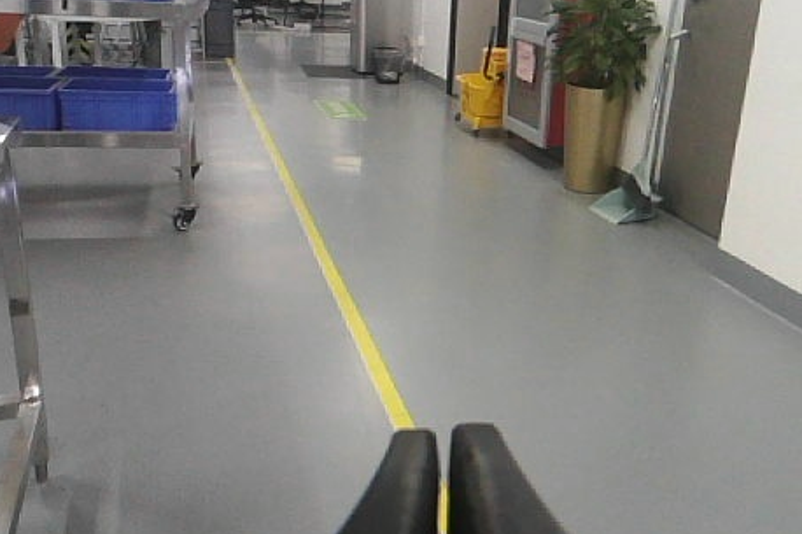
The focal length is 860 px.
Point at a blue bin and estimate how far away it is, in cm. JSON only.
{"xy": [93, 104], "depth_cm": 324.9}
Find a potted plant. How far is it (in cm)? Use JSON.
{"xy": [603, 30], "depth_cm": 403.6}
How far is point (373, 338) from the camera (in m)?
2.557
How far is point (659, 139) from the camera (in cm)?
401.1
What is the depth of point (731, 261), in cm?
316.6
